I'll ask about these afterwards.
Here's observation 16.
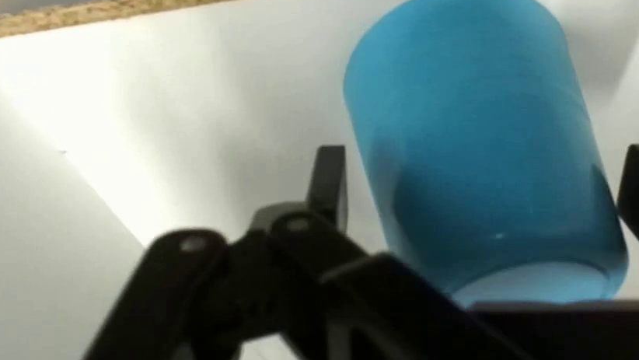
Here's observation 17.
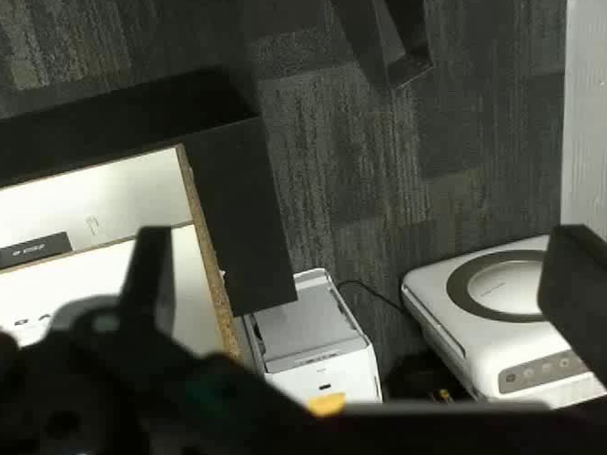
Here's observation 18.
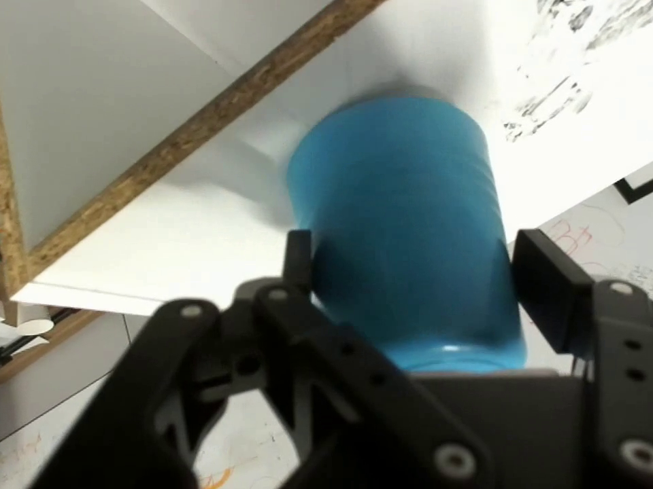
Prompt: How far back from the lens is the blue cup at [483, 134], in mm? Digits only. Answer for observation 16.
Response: 150

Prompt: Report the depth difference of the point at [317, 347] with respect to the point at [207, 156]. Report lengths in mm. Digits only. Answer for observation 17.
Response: 380

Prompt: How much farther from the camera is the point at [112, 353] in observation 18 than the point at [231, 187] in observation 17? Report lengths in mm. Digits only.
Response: 330

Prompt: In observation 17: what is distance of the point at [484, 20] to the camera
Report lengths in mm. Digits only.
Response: 1615

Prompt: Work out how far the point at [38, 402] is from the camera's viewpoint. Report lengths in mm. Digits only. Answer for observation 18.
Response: 1442

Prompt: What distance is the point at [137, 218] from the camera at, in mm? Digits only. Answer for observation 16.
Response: 254

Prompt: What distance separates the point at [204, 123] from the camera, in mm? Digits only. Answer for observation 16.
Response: 213

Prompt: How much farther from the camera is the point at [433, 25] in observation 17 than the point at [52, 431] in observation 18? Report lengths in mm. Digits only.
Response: 215

